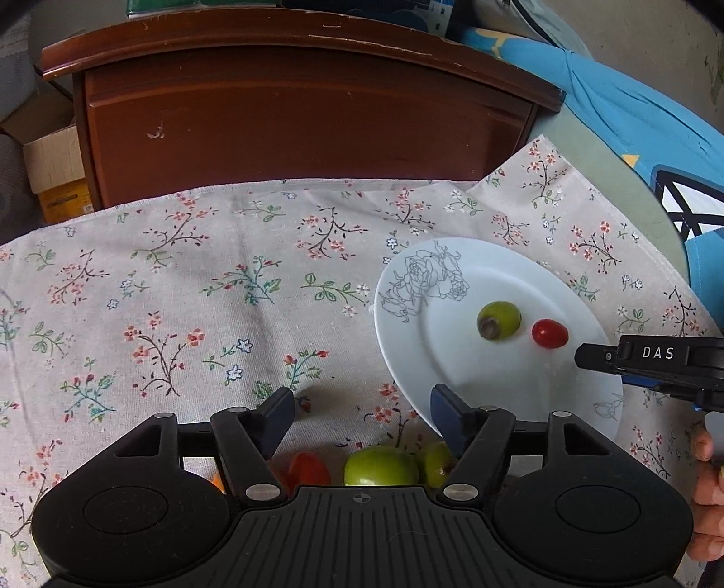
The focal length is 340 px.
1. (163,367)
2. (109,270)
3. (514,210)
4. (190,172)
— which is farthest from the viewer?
(514,210)

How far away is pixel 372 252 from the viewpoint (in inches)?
10.13

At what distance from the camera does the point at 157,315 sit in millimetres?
182

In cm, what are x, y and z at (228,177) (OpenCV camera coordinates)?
(-11.7, -11.7, 26.1)

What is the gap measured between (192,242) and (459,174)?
28.3cm

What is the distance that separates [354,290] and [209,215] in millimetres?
132

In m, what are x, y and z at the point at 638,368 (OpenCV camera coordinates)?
(0.153, 0.031, 0.141)

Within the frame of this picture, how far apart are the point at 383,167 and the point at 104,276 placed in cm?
26.5

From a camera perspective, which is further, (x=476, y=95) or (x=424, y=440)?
(x=476, y=95)

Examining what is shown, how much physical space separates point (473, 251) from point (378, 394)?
0.157 meters

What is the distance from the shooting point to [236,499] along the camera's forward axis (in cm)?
5.9

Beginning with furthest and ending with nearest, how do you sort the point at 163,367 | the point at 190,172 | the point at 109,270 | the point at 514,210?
1. the point at 514,210
2. the point at 190,172
3. the point at 109,270
4. the point at 163,367

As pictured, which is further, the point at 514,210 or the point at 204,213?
the point at 514,210

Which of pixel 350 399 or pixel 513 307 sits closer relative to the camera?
pixel 350 399

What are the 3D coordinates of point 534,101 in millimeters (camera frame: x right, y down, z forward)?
(181, -222, 271)

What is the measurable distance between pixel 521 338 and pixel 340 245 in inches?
6.01

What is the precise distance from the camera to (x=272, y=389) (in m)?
0.170

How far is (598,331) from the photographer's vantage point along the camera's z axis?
0.239m

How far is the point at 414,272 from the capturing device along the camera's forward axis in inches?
9.37

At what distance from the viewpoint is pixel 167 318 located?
0.182 metres

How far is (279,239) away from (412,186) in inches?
6.42

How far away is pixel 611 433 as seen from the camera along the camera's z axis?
173 mm

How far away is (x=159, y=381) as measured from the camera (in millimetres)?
156
